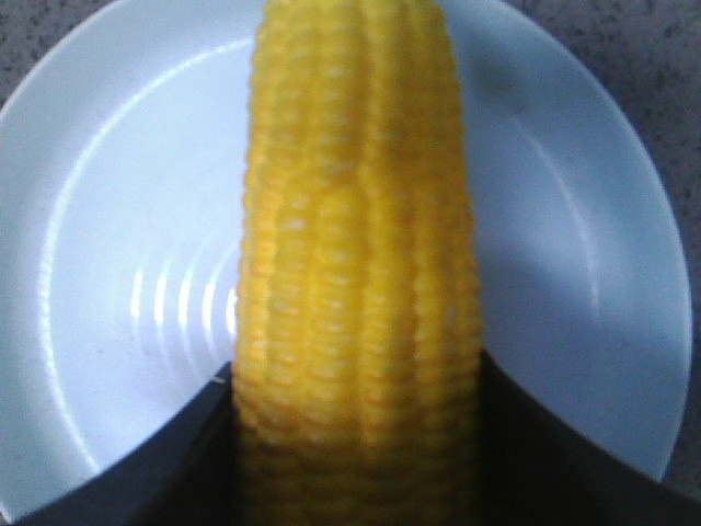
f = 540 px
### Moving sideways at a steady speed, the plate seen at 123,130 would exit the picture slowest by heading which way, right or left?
right

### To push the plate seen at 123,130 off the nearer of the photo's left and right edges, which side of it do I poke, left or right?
right

